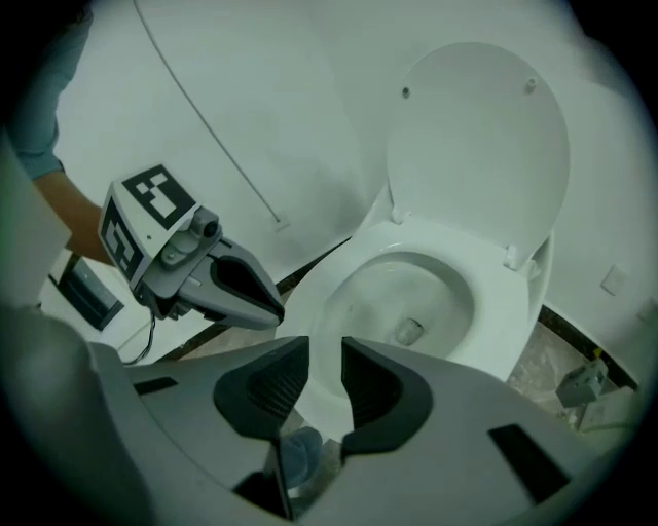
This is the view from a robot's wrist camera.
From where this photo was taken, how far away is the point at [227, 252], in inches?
Roughly 6.1 inches.

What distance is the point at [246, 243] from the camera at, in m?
Its depth is about 0.742 metres.

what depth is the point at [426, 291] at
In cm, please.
Somewhere near 35.9 centimetres.

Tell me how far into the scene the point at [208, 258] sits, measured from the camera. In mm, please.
Maybe 129 millimetres.

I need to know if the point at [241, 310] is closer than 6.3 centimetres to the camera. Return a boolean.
false

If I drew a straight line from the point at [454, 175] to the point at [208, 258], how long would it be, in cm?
Around 42.1 centimetres.

